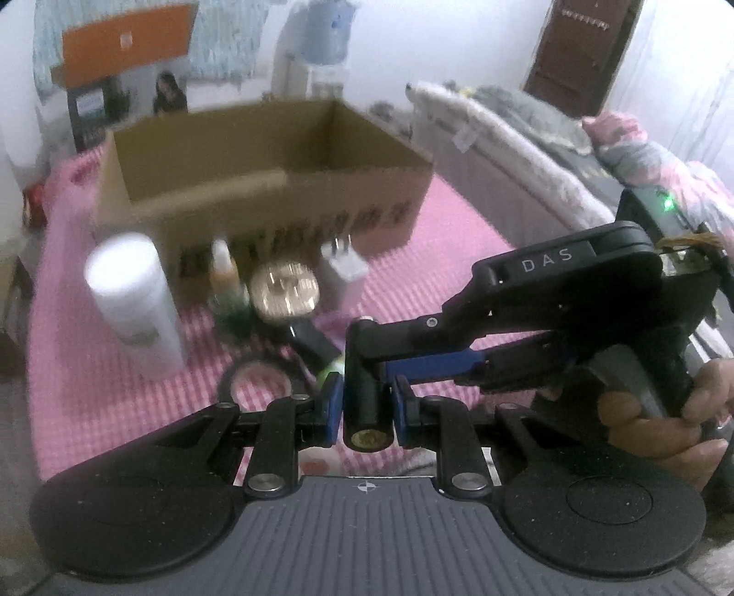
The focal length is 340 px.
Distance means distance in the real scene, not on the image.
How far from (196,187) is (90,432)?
326 mm

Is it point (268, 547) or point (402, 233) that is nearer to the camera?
point (268, 547)

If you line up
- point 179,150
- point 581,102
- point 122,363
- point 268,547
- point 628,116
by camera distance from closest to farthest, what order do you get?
point 268,547, point 122,363, point 179,150, point 628,116, point 581,102

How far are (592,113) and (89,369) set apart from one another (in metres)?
3.166

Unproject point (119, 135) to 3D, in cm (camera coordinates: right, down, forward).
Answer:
(-28.8, -19.3, 28.2)

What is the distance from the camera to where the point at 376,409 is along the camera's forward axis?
0.430 feet

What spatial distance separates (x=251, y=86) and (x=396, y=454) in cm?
193.3

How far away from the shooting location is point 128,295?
0.539 ft

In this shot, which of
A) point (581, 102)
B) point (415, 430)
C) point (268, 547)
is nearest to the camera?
point (268, 547)

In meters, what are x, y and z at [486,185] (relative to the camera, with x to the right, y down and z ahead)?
(0.269, -0.274, 0.734)

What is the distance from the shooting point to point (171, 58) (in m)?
0.761

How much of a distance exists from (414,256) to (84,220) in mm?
418

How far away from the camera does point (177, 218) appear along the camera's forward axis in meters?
0.207

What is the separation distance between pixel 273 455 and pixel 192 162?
42.0cm

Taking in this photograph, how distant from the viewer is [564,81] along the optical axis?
6.917 ft

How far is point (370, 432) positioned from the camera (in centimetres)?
12.7

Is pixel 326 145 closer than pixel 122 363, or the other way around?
pixel 122 363

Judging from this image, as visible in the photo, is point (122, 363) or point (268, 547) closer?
point (268, 547)

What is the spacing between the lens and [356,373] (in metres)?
0.142

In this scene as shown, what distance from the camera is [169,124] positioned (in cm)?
31.7

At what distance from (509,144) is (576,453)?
0.730 metres

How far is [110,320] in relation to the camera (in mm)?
172

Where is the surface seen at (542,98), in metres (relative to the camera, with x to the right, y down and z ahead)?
(1.531, -1.826, 2.391)
